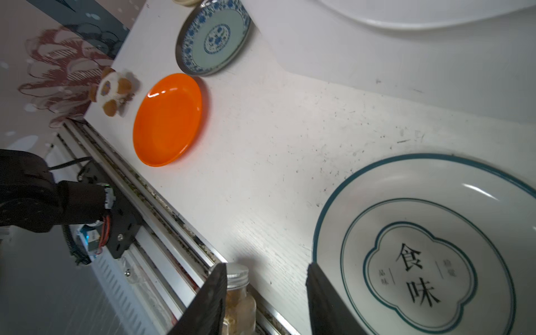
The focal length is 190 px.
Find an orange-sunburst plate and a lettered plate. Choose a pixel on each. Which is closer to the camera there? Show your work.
Orange-sunburst plate: pixel (168, 117), depth ≈ 32.5 cm
Lettered plate: pixel (425, 246), depth ≈ 16.2 cm
Comparison: 16.2 < 32.5
Answer: lettered plate
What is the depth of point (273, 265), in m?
0.209
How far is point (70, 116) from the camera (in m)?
0.486
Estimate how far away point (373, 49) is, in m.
0.135
